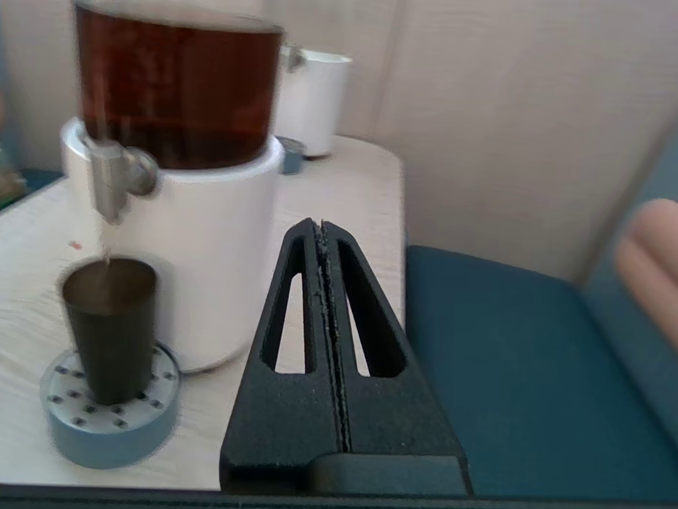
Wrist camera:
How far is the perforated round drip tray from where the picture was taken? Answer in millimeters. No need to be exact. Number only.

393

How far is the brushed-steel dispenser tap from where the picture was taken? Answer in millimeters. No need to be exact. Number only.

325

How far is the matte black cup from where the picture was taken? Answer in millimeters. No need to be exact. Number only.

345

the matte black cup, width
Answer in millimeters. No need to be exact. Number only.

64

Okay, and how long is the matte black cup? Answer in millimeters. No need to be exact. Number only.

124

